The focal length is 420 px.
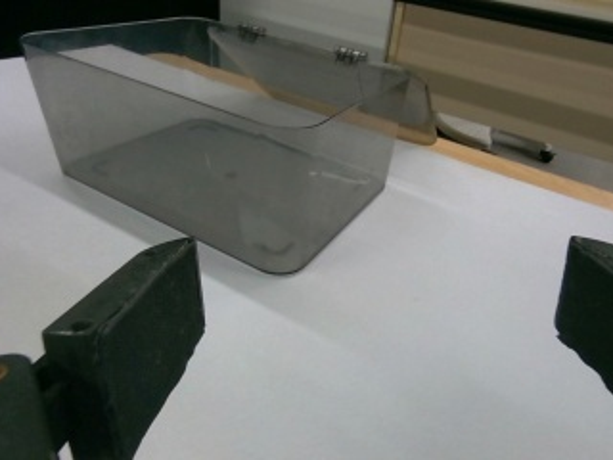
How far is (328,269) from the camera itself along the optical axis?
268 mm

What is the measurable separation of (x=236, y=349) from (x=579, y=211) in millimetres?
320

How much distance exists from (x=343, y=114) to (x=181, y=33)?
0.244m

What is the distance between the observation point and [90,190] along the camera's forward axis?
1.057 ft

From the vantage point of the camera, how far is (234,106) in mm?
439

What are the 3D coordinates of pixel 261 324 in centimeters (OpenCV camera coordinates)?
(-2.4, 5.1, 22.8)

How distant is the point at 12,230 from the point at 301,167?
19.6cm

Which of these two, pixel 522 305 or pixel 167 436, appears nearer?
pixel 167 436

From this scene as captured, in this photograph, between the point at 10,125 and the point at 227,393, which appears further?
the point at 10,125

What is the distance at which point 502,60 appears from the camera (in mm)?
1224

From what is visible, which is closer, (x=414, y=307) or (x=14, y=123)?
(x=414, y=307)

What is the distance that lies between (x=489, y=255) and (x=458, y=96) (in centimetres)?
122.6

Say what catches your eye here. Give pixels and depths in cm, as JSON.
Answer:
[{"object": "box", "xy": [227, 152], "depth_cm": 22.6}]

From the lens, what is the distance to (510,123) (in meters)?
1.302

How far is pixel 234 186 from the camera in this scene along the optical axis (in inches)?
9.32

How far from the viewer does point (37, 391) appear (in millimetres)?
59

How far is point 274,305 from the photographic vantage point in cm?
24.0

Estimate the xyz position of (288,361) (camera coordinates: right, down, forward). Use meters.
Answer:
(-0.009, 0.066, 0.210)
